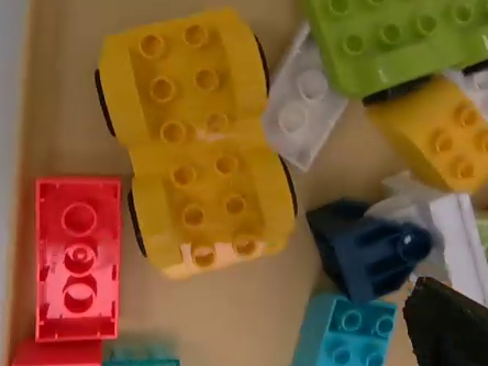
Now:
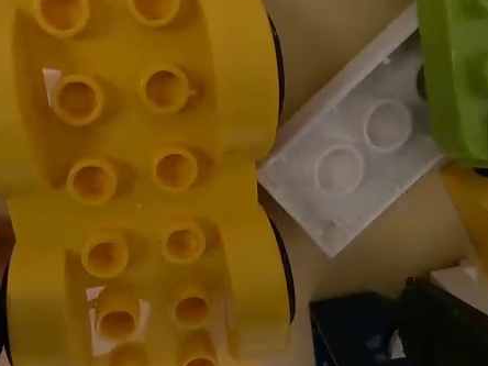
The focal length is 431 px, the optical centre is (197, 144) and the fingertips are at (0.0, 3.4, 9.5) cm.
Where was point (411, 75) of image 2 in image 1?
[317, 55]
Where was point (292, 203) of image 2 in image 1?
[275, 141]
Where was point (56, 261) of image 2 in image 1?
[157, 179]
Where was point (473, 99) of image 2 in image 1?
[343, 61]
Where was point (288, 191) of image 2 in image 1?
[267, 134]
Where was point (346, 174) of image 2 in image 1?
[298, 118]
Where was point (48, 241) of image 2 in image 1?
[152, 169]
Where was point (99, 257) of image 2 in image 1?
[180, 176]
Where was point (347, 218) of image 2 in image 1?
[307, 145]
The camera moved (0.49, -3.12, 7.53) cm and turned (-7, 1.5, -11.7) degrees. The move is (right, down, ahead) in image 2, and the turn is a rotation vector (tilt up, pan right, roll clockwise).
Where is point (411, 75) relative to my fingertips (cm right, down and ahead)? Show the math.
Match in image 1: (317, 55)
Lens distortion: small
Without the rotation = (317, 55) rotated by (7, -1.5, 11.7) degrees = (330, 26)
Disparity in x = 330 − 411 = -81 px
Pixels from centre = 330 − 197 = 133 px
Depth = (focal length × move right − pixels from centre × move ahead) / disparity = (431 × 0.49 − 133 × 7.53) / (-81) = (211.19 − 1001.49) / (-81) = -790.3 / (-81) = 9.8 cm
Right of the camera = (x − centre x) × depth / focal length = (411 − 197) × 9.8 / 431 = 4.9 cm
Down from the camera = (y − centre y) × depth / focal length = (75 − 144) × 9.8 / 431 = -1.6 cm
Offset = (right, down, depth) − fingertips = (4.9, -1.6, 9.8) − (0.0, 3.4, 9.5) = (4.9, -5.0, 0.3) cm
Would closing now pinch that exact spot? no
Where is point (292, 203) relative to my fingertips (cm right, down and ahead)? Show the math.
Match in image 1: (275, 141)
Lens distortion: small
Without the rotation = (275, 141) rotated by (7, -1.5, 11.7) degrees = (268, 103)
Disparity in y = 103 − 203 = -100 px
Pixels from centre = 103 − 144 = -41 px
Depth = (focal length × move down − pixels from centre × move ahead) / disparity = (431 × (-3.12) − (-41) × 7.53) / (-100) = (-1344.72 − (-308.73)) / (-100) = -1035.99 / (-100) = 10.4 cm
Right of the camera = (x − centre x) × depth / focal length = (292 − 197) × 10.4 / 431 = 2.3 cm
Down from the camera = (y − centre y) × depth / focal length = (203 − 144) × 10.4 / 431 = 1.4 cm
Offset = (right, down, depth) − fingertips = (2.3, 1.4, 10.4) − (0.0, 3.4, 9.5) = (2.3, -2.0, 0.9) cm
Would closing now pinch that exact spot? no
